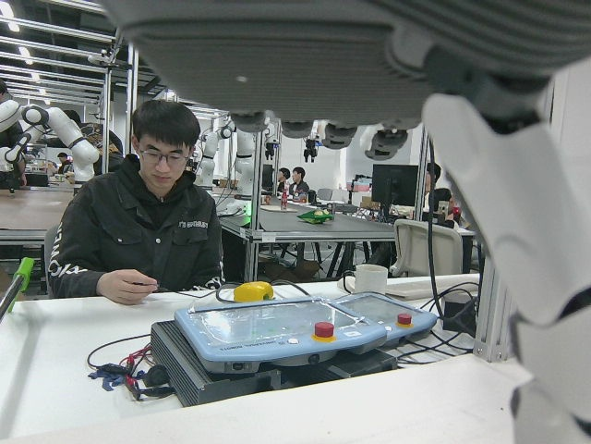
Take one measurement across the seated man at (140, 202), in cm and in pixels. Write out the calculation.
Real size ≈ 44.3 cm
Edges: (62, 218), (202, 190)
Size in pixels = √((202 - 62)² + (218 - 190)²) = 143 px
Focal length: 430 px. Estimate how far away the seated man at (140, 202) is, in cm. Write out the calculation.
Distance = focal length · real size / size in pixels = 430 · 44.3 / 143 = 133.2 cm
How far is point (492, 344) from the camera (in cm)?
61.5
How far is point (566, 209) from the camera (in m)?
0.075
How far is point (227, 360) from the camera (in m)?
0.552
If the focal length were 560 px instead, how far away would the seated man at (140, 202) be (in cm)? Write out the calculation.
Distance = focal length · real size / size in pixels = 560 · 44.3 / 143 = 173.5 cm
